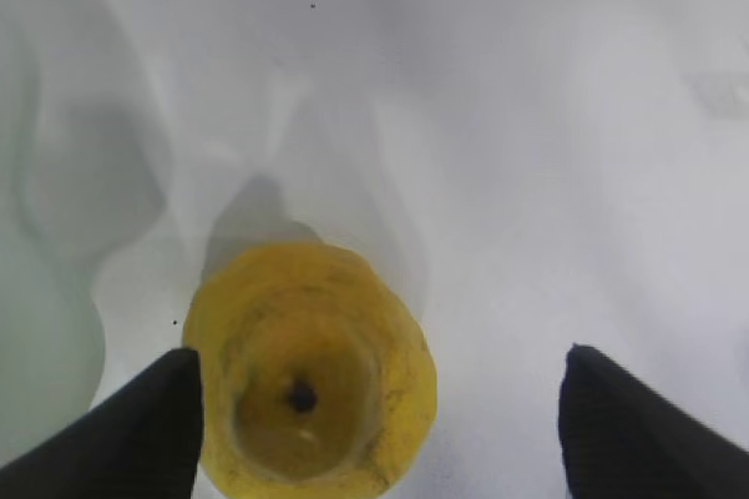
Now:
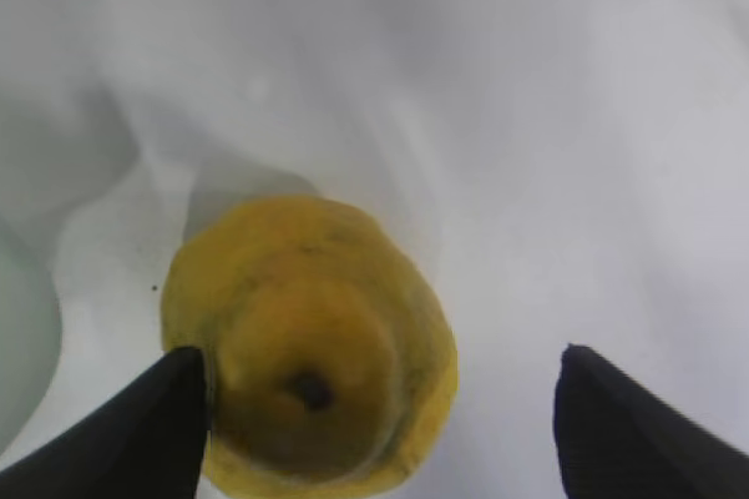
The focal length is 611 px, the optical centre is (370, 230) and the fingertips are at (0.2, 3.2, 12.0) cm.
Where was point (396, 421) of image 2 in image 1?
[374, 432]
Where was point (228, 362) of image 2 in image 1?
[237, 379]
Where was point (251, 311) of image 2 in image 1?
[257, 336]
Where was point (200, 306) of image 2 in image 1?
[214, 335]
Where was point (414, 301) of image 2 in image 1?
[398, 331]
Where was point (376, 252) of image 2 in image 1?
[367, 290]
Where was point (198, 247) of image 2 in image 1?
[214, 286]
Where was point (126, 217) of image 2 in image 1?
[153, 259]
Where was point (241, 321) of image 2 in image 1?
[248, 345]
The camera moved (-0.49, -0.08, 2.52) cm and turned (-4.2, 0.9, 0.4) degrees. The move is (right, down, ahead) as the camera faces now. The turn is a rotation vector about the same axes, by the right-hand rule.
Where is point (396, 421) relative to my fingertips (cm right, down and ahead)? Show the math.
Same point in image 1: (374, 432)
Lens distortion: small
With the camera's turn undone = (374, 432) rotated by (4.2, -0.9, -0.4) degrees = (366, 383)
Shift in y = 383 - 421 = -38 px
Pixels from centre = 383 - 230 = 153 px
Depth = (focal length * move down - pixels from centre * move ahead) / shift = (611 * (-0.08) - 153 * 2.52) / (-38) = (-48.88 - 385.56) / (-38) = -434.44 / (-38) = 11.4 cm
Right of the camera = (x - centre x) * depth / focal length = (396 - 370) * 11.4 / 611 = 0.5 cm
Down from the camera = (y - centre y) * depth / focal length = (421 - 230) * 11.4 / 611 = 3.6 cm
Offset = (right, down, depth) - fingertips = (0.5, 3.6, 11.4) - (0.2, 3.2, 12.0) = (0.3, 0.4, -0.6) cm
Is that point where the fingertips would close? yes
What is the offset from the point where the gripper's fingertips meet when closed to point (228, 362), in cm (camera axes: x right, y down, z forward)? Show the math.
Same point in image 1: (237, 379)
Lens distortion: small
With the camera's turn undone = (237, 379) rotated by (4.2, -0.9, -0.4) degrees = (230, 334)
Shift in y = 334 - 362 = -28 px
Pixels from centre = 334 - 230 = 104 px
Depth = (focal length * move down - pixels from centre * move ahead) / shift = (611 * (-0.08) - 104 * 2.52) / (-28) = (-48.88 - 262.08) / (-28) = -310.96 / (-28) = 11.1 cm
Right of the camera = (x - centre x) * depth / focal length = (228 - 370) * 11.1 / 611 = -2.6 cm
Down from the camera = (y - centre y) * depth / focal length = (362 - 230) * 11.1 / 611 = 2.4 cm
Offset = (right, down, depth) - fingertips = (-2.6, 2.4, 11.1) - (0.2, 3.2, 12.0) = (-2.8, -0.8, -0.9) cm
Is that point where the fingertips would close? maybe
